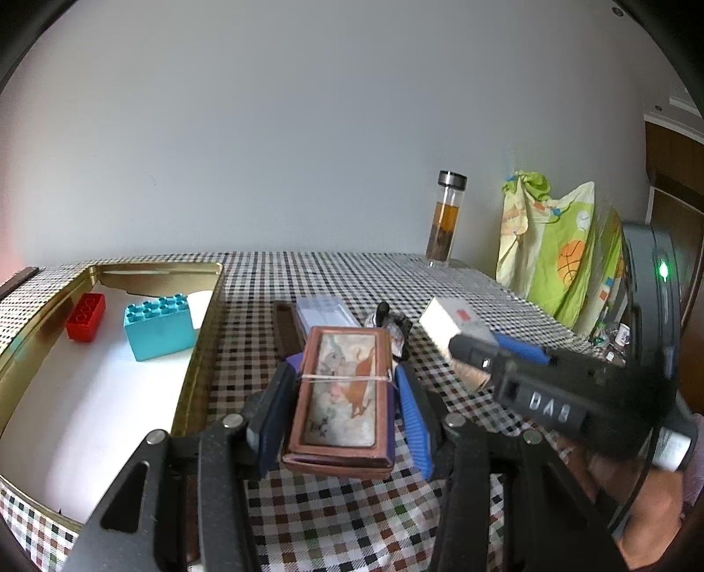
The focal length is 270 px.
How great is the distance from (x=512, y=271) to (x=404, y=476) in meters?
0.661

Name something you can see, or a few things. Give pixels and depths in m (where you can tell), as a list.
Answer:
- red brick [86, 315]
- teal brick [158, 326]: 0.184 m
- brown picture box [341, 391]: 0.105 m
- gold tin tray [198, 352]: 0.153 m

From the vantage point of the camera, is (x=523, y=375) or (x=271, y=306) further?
(x=271, y=306)

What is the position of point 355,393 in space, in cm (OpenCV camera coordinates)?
(0.4, 3.8, 10.4)

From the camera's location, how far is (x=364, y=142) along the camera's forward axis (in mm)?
466

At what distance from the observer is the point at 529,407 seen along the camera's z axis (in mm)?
87

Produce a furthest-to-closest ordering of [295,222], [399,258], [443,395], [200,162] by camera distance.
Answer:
[399,258] → [295,222] → [200,162] → [443,395]

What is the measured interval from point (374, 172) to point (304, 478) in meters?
0.528

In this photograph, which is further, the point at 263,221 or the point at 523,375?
the point at 263,221

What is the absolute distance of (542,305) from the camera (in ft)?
2.168

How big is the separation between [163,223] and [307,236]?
0.291 meters

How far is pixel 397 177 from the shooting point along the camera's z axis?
52.3cm

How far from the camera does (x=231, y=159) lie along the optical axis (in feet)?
1.325

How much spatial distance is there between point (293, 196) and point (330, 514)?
488mm

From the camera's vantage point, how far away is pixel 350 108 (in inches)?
16.71

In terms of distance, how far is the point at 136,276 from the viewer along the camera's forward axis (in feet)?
0.833

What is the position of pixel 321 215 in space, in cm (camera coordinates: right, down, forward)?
(-4.6, -16.7, 51.2)

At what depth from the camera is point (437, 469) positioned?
63 mm
